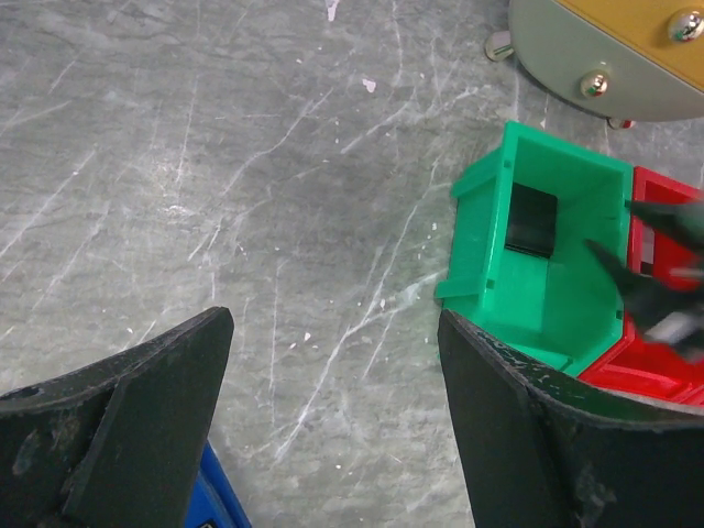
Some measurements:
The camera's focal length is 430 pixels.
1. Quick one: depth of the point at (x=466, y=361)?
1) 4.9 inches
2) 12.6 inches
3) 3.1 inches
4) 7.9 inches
1)
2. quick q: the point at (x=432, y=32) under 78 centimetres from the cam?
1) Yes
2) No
1)
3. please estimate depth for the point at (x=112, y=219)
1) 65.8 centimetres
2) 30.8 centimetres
2)
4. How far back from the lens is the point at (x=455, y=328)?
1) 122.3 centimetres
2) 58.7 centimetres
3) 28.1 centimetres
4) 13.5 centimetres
4)
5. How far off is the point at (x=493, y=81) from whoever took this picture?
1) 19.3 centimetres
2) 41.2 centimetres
2)
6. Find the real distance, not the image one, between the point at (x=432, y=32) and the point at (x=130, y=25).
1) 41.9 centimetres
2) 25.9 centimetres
2)
